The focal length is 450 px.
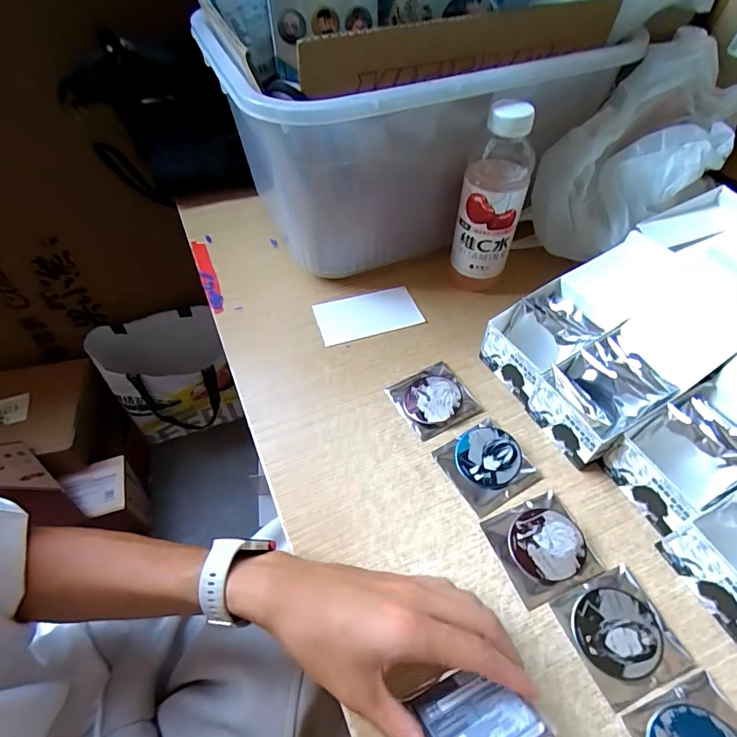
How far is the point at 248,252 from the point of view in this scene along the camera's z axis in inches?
25.33

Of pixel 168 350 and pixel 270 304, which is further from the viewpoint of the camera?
pixel 168 350

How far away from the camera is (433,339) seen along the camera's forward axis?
50.2cm

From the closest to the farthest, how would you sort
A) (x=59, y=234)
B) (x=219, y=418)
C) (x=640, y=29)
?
(x=640, y=29) → (x=59, y=234) → (x=219, y=418)

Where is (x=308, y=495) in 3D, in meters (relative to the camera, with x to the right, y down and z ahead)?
(-0.053, 0.112, 0.394)

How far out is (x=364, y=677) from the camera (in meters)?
0.264

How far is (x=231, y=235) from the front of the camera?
0.664 m

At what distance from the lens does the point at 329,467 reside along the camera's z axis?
41.2 cm

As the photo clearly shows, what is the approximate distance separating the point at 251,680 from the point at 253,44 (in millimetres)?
680

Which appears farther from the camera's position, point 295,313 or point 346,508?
point 295,313

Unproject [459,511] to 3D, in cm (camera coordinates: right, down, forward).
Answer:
(7.7, 12.1, 38.1)

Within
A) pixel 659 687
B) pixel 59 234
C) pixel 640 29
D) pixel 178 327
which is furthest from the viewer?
pixel 178 327

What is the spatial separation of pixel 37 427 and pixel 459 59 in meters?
1.164

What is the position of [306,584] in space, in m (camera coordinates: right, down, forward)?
(-0.040, 0.142, 0.295)

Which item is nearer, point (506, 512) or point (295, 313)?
point (506, 512)

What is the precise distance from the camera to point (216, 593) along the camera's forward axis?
0.974ft

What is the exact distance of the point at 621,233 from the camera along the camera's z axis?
0.484 metres

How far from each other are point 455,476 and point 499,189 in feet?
0.901

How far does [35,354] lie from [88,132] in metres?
0.665

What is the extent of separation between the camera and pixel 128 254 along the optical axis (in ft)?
3.667

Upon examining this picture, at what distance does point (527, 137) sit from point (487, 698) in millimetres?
434

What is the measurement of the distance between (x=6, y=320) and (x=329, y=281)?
1080mm

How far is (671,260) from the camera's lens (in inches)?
17.72
